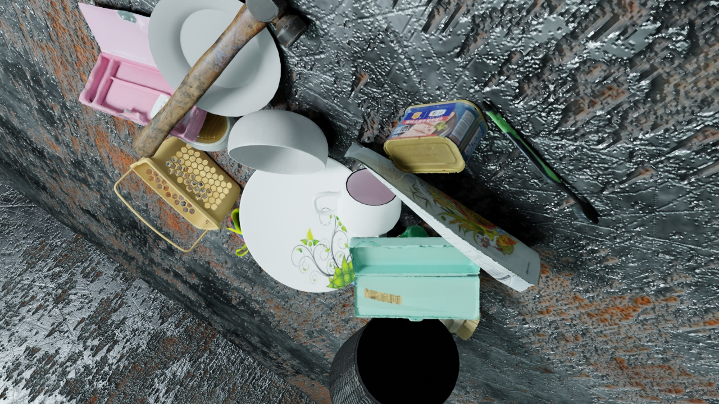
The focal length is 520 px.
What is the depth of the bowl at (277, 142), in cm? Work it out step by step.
Endpoints: (229, 135), (328, 148)
Physical span ≈ 13.7 cm
Span in pixels = √((328 − 229)² + (148 − 135)²) = 100 px
Depth = focal length × physical span ÷ span in pixels = 520 × 13.7 ÷ 100 = 71.2 cm
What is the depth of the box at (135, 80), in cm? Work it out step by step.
Endpoints: (79, 3), (192, 141)
Physical span ≈ 26.6 cm
Span in pixels = √((192 − 79)² + (141 − 3)²) = 178 px
Depth = focal length × physical span ÷ span in pixels = 520 × 26.6 ÷ 178 = 77.7 cm
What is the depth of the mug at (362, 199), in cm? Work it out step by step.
Endpoints: (313, 200), (401, 210)
Physical span ≈ 12.2 cm
Span in pixels = √((401 − 313)² + (210 − 200)²) = 89 px
Depth = focal length × physical span ÷ span in pixels = 520 × 12.2 ÷ 89 = 71.3 cm
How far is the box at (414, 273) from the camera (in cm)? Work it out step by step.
Endpoints: (354, 279), (479, 279)
Physical span ≈ 18.2 cm
Span in pixels = 479 − 354 = 125 px
Depth = focal length × physical span ÷ span in pixels = 520 × 18.2 ÷ 125 = 75.7 cm
